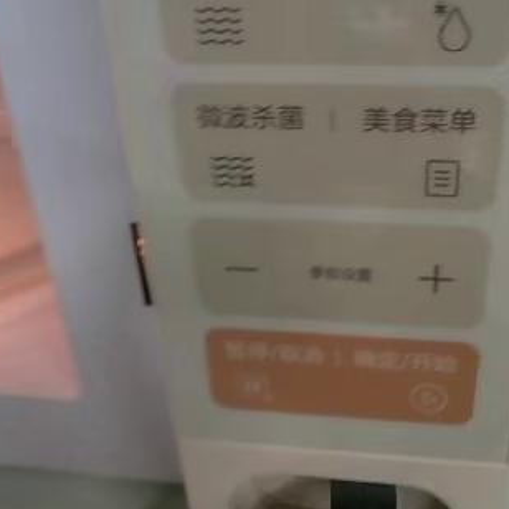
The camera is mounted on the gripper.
Input: The orange key seen at [341, 377] and the button seen at [294, 504]: distance? Reply in plain English.
Output: Roughly 4.6 cm.
Input: How long is the orange key in reality? Reply in plain English.
Output: I'd put the orange key at 5.9 cm.
Input: The orange key is how far from the camera? Reply in plain English.
Output: Somewhere near 14.3 cm.
